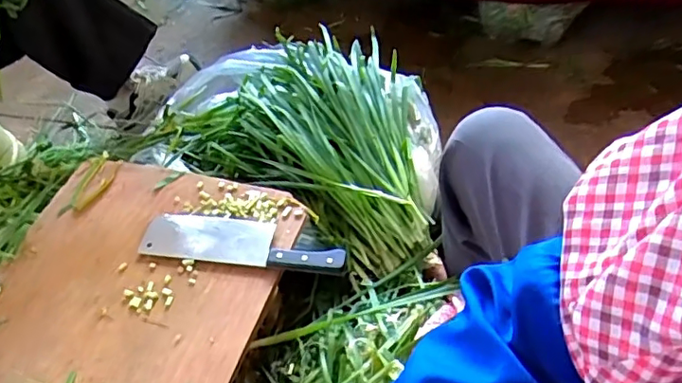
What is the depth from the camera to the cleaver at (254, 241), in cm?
73.5
